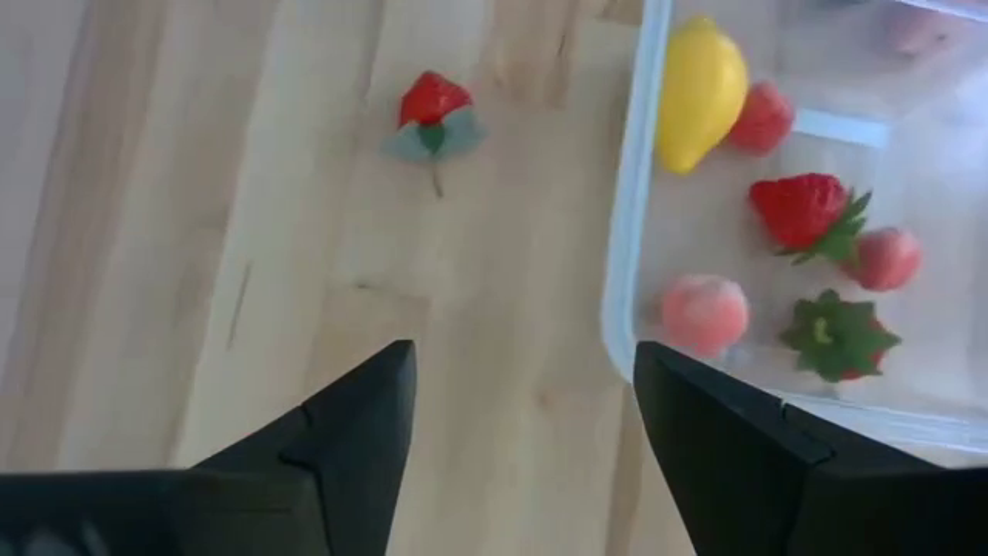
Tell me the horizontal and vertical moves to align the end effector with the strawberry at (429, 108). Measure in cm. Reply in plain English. Depth aside, aligning with the strawberry at (429, 108) needs a move of 3.5 cm left and 4.9 cm up.
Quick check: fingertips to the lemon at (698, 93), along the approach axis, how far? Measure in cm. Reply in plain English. To be level with the lemon at (698, 93), the gripper must still advance 11.3 cm.
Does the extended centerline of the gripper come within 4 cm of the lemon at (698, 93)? no
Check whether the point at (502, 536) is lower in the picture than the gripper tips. Yes.
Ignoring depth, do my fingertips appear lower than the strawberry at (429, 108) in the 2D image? Yes.
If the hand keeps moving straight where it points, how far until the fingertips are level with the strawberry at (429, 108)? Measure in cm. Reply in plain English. The forward distance from the fingertips along the gripper's pointing direction to the strawberry at (429, 108) is 11.2 cm.
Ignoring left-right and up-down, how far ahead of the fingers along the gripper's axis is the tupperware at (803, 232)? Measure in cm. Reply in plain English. In the gripper's forward direction, the gap from the tips to the tupperware at (803, 232) measures 10.9 cm.
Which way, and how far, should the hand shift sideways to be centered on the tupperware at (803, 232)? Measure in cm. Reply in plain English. Compared with the fingertips, the tupperware at (803, 232) sits off to the side by 12.1 cm right.
